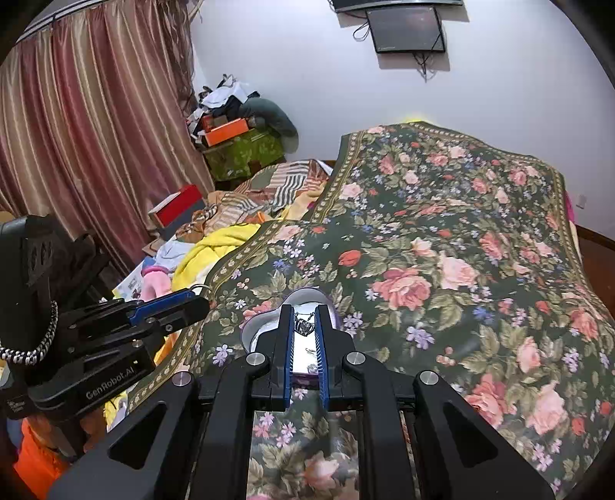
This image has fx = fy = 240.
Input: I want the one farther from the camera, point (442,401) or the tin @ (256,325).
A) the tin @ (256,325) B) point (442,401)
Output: A)
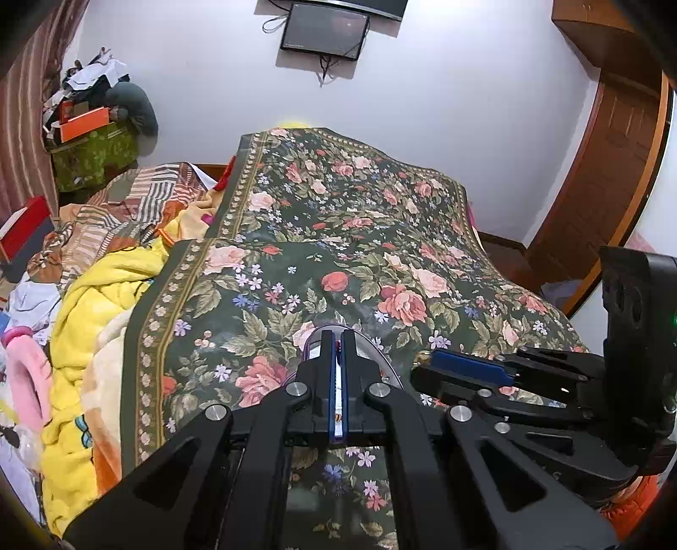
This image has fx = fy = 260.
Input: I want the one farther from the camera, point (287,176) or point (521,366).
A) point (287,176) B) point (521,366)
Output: A)
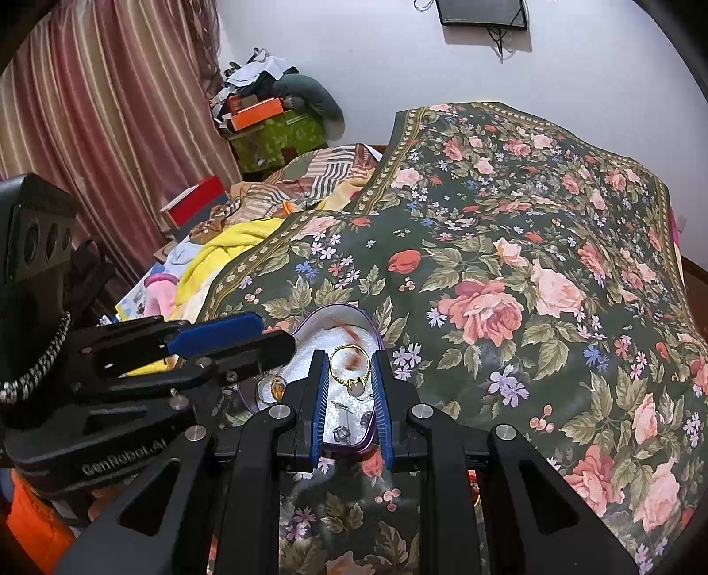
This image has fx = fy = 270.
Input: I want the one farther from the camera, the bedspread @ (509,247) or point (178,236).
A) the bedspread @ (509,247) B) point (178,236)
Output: B)
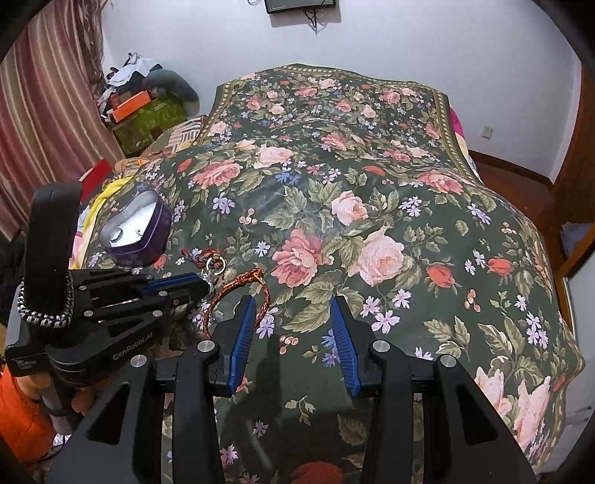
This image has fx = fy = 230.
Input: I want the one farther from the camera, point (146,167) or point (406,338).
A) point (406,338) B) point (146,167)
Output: B)
